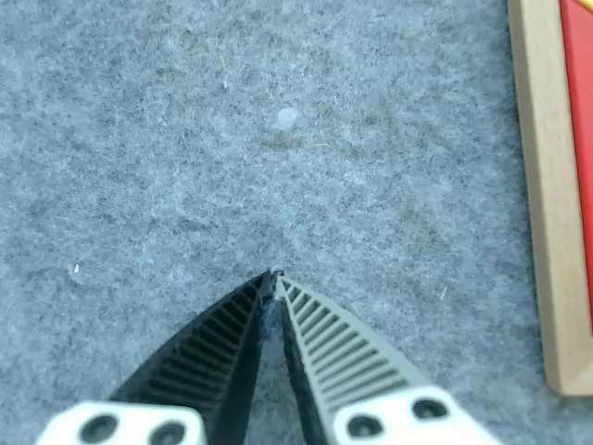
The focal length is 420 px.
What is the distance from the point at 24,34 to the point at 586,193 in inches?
7.47

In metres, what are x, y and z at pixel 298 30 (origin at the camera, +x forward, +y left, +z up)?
(0.136, -0.001, 0.063)

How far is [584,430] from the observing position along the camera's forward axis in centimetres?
12.0

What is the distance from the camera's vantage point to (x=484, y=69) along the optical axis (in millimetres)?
129

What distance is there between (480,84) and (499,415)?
9.9cm

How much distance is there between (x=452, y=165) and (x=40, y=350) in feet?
0.493

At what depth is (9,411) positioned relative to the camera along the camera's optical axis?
145 millimetres

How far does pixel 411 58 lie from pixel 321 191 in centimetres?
5.0

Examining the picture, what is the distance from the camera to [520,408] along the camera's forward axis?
0.403ft

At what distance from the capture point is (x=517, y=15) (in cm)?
12.2

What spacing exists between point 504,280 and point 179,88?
12.0cm

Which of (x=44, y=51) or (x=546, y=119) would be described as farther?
(x=44, y=51)

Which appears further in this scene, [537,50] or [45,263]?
[45,263]

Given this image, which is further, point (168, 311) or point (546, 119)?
point (168, 311)

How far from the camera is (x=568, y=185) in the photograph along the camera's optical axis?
0.378ft

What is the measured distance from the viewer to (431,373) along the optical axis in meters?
0.127

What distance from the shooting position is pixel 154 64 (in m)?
0.143

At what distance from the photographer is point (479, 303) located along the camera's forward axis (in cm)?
12.6

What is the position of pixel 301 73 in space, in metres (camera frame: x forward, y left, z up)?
(0.136, -0.002, 0.048)

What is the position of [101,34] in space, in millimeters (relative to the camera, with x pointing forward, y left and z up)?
(146, 67, 66)

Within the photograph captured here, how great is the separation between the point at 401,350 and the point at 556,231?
0.055 m
